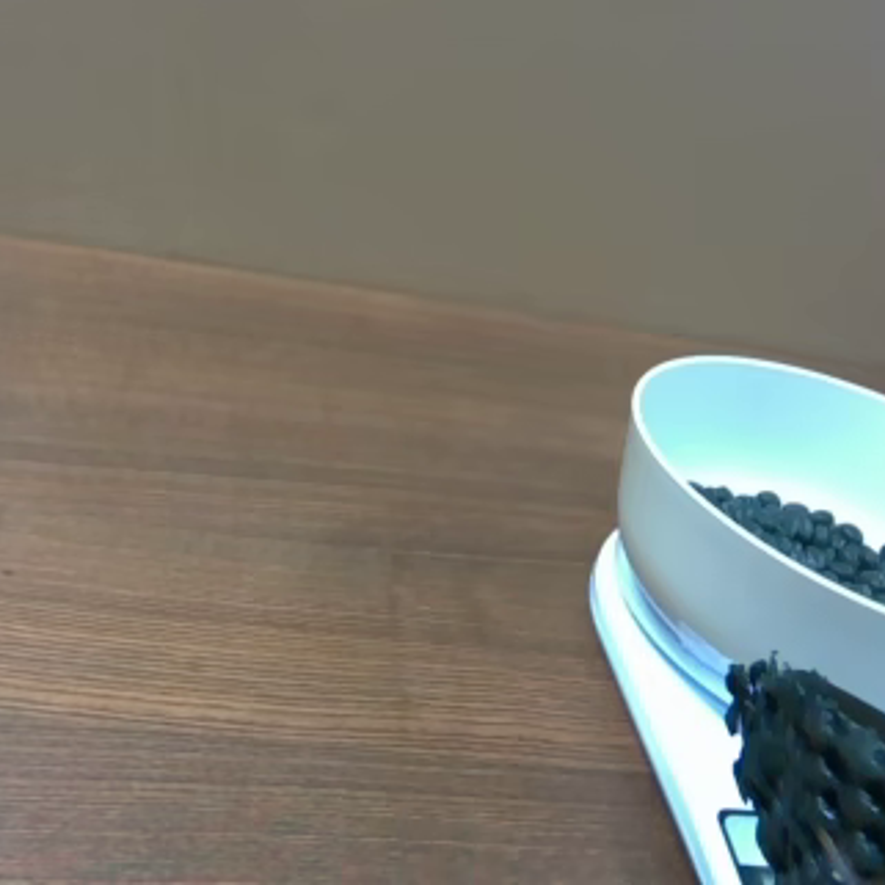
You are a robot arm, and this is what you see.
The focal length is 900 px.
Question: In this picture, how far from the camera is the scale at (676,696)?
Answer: 313 millimeters

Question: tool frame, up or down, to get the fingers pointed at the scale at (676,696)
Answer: down

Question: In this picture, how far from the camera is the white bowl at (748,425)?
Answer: 384 millimeters

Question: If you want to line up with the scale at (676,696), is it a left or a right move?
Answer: right

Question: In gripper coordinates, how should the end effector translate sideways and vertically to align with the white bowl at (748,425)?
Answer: 174 millimeters to the right, 110 millimeters down

